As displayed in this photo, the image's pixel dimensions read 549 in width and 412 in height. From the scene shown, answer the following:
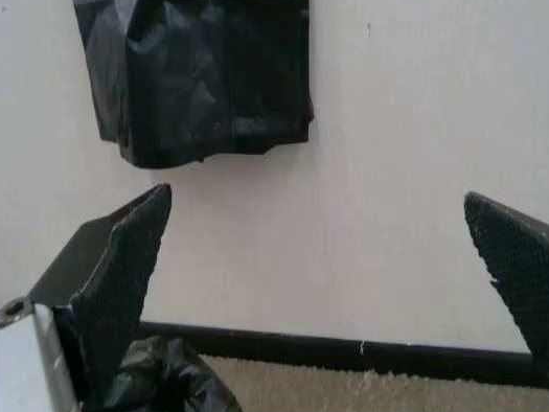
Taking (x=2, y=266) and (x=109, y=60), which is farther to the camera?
(x=2, y=266)

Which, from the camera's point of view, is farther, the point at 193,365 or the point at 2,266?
the point at 2,266

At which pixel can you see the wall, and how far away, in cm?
[415, 94], 42.1 cm

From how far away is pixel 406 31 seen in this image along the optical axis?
39.4 centimetres

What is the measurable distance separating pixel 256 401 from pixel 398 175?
1.250 ft

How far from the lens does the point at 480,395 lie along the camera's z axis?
56.6 centimetres

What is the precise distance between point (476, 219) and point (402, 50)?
1.094 feet

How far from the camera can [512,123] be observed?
16.31 inches

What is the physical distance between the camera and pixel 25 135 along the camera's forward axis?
54.8cm

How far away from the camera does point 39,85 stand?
0.506 metres

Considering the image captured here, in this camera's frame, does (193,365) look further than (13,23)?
No

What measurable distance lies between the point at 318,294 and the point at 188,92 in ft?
1.094

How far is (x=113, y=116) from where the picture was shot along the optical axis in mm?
396

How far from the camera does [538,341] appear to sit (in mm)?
90

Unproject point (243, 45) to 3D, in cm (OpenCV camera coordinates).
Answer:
(-3.7, -14.0, 38.8)

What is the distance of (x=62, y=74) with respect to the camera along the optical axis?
493 mm

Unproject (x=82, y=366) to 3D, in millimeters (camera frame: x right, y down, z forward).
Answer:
(-41, 26, 73)

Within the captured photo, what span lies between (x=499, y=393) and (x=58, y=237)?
0.803 metres
